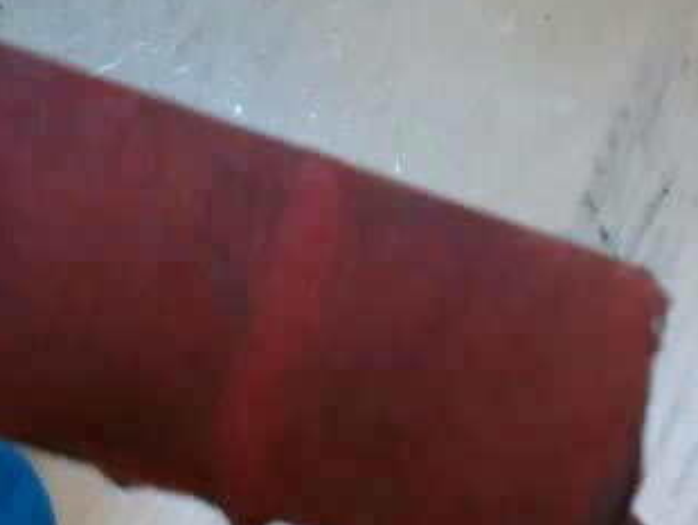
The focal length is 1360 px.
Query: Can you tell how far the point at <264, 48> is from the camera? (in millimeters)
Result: 272 millimeters
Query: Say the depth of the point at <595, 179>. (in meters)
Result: 0.289 meters
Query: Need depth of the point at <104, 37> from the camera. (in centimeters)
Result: 26.3 centimeters
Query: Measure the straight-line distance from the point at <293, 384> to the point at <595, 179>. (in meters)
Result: 0.225 meters
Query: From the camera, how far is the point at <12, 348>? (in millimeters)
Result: 70 millimeters
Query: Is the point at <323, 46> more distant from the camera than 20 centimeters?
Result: Yes
